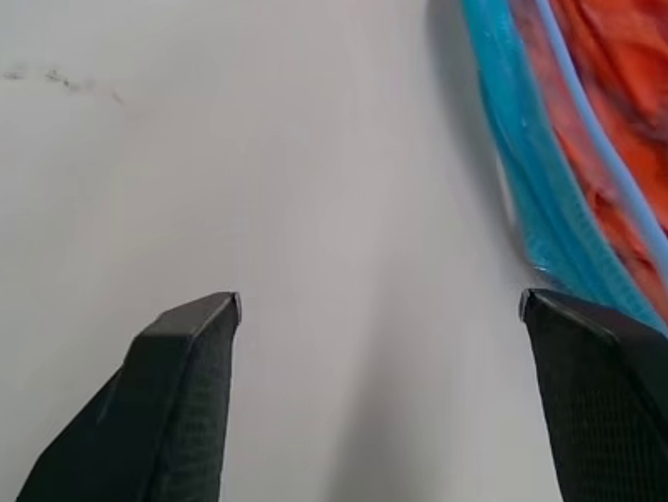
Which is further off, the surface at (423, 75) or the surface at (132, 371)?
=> The surface at (423, 75) lies farther out.
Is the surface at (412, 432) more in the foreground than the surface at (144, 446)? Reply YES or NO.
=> NO
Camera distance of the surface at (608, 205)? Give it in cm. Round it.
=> It's roughly 16 centimetres from the lens.
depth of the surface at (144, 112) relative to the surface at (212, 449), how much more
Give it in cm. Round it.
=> Around 11 centimetres deeper.
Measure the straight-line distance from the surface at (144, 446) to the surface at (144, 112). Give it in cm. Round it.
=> That's roughly 14 centimetres.
